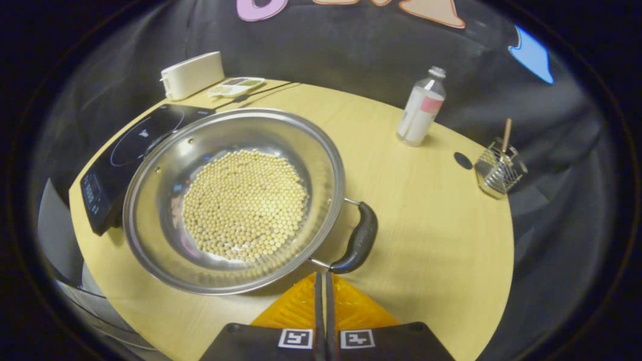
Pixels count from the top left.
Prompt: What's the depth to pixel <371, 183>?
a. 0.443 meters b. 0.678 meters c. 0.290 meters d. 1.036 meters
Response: c. 0.290 meters

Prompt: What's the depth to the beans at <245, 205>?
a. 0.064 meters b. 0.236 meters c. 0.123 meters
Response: b. 0.236 meters

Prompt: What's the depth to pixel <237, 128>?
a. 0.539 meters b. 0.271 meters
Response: b. 0.271 meters

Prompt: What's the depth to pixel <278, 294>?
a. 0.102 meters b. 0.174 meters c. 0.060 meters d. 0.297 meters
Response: b. 0.174 meters

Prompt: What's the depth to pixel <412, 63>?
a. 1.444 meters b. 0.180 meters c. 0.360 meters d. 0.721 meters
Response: c. 0.360 meters

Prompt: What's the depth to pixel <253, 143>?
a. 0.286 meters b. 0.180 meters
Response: a. 0.286 meters

